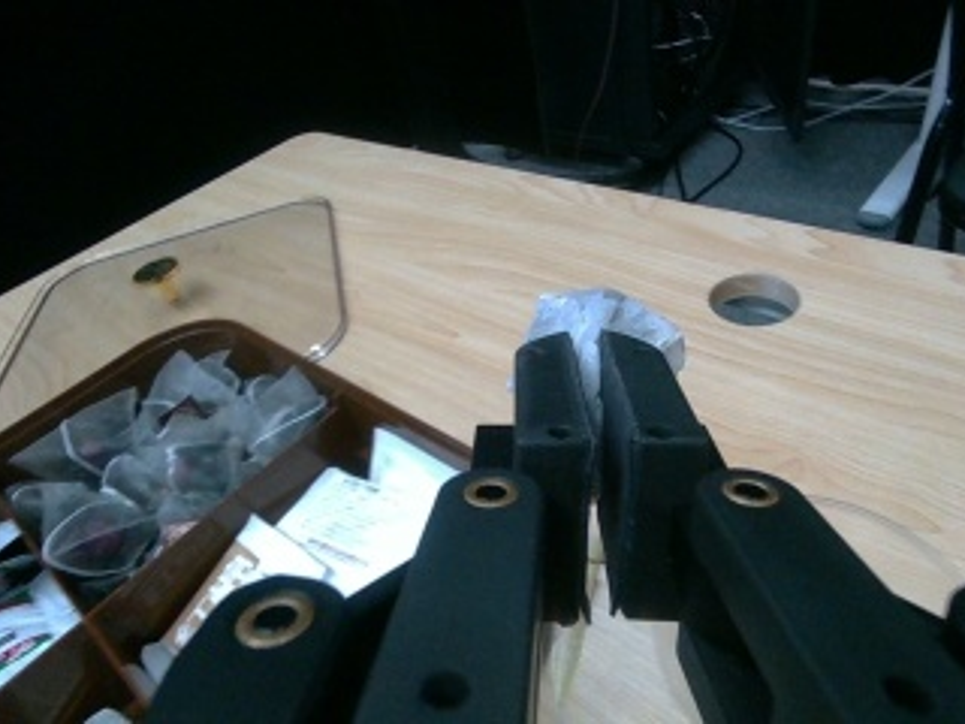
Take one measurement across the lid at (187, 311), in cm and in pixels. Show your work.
Real size ~ 25.3 cm
Edges: (2, 360), (337, 272)
Apparent size = sqrt((337 - 2)**2 + (360 - 272)**2) = 346 px
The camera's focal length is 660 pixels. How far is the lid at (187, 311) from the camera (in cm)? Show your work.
Distance from the camera = focal length * real size / apparent size = 660 * 25.3 / 346 = 48.3 cm
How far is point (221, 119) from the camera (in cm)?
115.6
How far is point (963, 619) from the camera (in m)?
0.056
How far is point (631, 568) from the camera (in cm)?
8.1
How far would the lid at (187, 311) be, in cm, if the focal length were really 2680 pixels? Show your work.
Distance from the camera = focal length * real size / apparent size = 2680 * 25.3 / 346 = 196.0 cm
